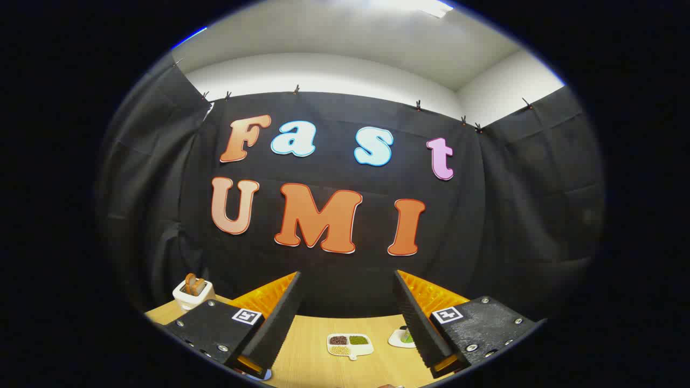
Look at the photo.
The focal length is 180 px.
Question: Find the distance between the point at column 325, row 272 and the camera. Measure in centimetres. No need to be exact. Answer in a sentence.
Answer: The range from the camera to the point at column 325, row 272 is 74 centimetres.

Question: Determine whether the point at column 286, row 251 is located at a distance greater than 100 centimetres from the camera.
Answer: No

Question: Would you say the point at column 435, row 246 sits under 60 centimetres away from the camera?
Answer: No

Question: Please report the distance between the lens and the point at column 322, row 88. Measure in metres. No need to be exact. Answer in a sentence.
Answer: The point at column 322, row 88 appears at a camera distance of 1.15 metres.

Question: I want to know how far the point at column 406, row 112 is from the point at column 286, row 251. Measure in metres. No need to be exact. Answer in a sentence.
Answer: Measured point to point, the point at column 406, row 112 and the point at column 286, row 251 are 1.07 metres apart.

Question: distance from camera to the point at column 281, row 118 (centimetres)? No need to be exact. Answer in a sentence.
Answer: The z-distance from the camera to the point at column 281, row 118 is 81 centimetres.

